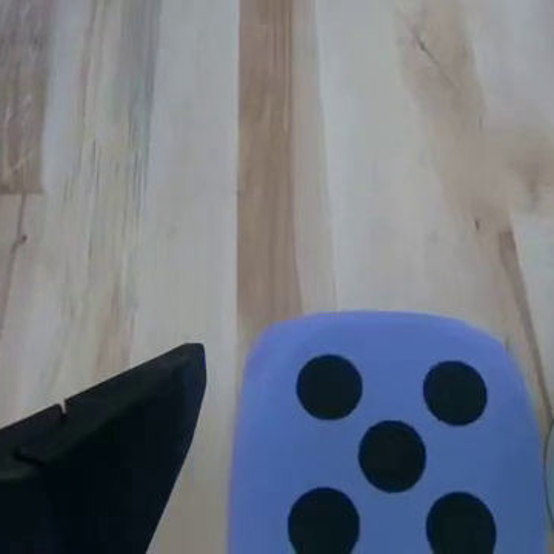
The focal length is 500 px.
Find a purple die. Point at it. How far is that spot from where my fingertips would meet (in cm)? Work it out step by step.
Where the fingertips would meet: at (391, 364), depth ≈ 10.9 cm
Purple die: at (388, 463), depth ≈ 12.3 cm
Ahead = object depth - fingertip depth = 12.3 - 10.9 = 1.4 cm
Right of the fingertips ≈ 0.1 cm
Down from the fingertips ≈ 2.7 cm
Total distance = √(ahead² + right² + down²) = √(1.4² + 0.1² + 2.7²) = 3.0 cm
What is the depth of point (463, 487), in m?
0.122
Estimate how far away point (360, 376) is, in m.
0.131
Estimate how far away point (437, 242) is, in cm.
23.8
